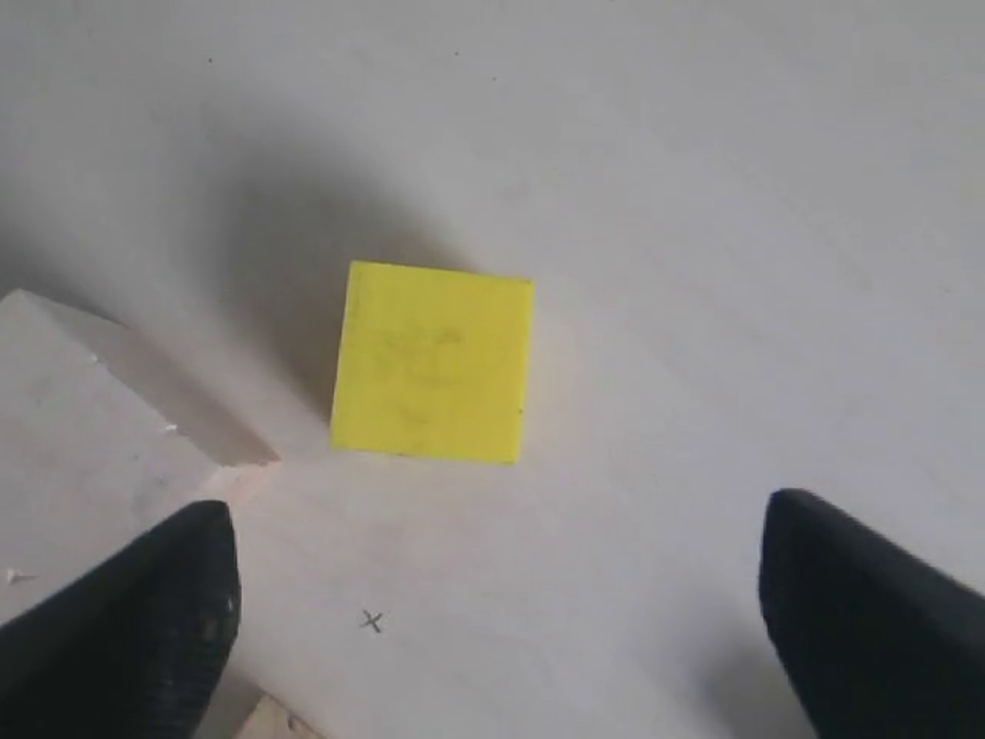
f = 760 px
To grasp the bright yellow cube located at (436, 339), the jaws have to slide left.
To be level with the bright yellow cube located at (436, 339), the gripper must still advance 12 cm.
